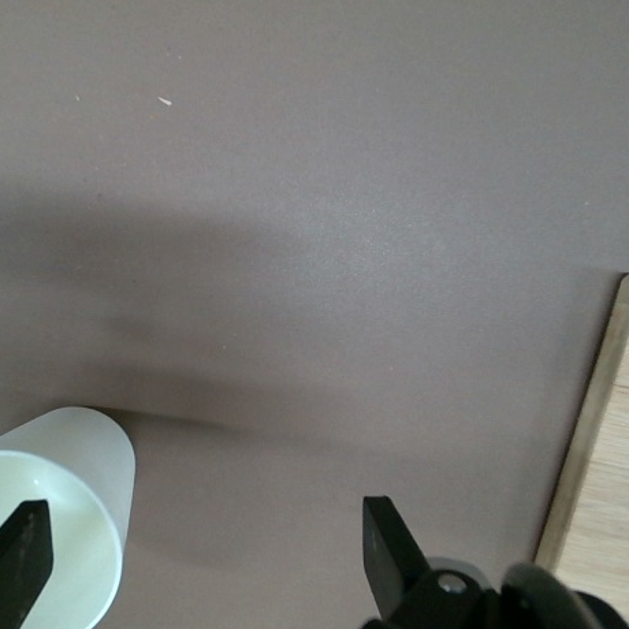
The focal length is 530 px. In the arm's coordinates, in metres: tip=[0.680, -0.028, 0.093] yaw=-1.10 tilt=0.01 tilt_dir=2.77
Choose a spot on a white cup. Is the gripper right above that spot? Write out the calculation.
White cup: pixel (92, 457)
Going straight down, the gripper lands at: (217, 414)
Gap right in the picture ≈ -0.045 m
Gap up in the picture ≈ 0.003 m
Picture right, in the arm's axes = (cos(yaw), sin(yaw)) = (cos(-1.10), sin(-1.10)) = (0.454, -0.891)
Picture up, in the arm's axes = (-sin(yaw), cos(yaw)) = (0.891, 0.454)
Move = gap right · picture right + gap up · picture up = -0.045 · (0.454, -0.891) + 0.003 · (0.891, 0.454) = (-0.018, 0.041) m
Goal = tip + move = (0.680, -0.028) + (-0.018, 0.041) = (0.662, 0.013) m
Distance to move = √((-0.018)² + 0.041²) = 0.045 m
Lined up (within 0.02 m)? 0.045 ≥ 0.02, so no
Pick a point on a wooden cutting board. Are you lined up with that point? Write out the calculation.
Wooden cutting board: pixel (621, 460)
Going straight down, the gripper lands at: (217, 414)
Gap right in the picture ≈ 0.188 m
Gap up in the picture ≈ -0.021 m
Picture right, in the arm's axes = (cos(yaw), sin(yaw)) = (cos(-1.10), sin(-1.10)) = (0.454, -0.891)
Picture up, in the arm's axes = (-sin(yaw), cos(yaw)) = (0.891, 0.454)
Move = gap right · picture right + gap up · picture up = 0.188 · (0.454, -0.891) + (-0.021) · (0.891, 0.454) = (0.067, -0.177) m
Goal = tip + move = (0.680, -0.028) + (0.067, -0.177) = (0.747, -0.205) m
Distance to move = √(0.067² + (-0.177)²) = 0.189 m
Lined up (within 0.02 m)? 0.189 ≥ 0.02, so no
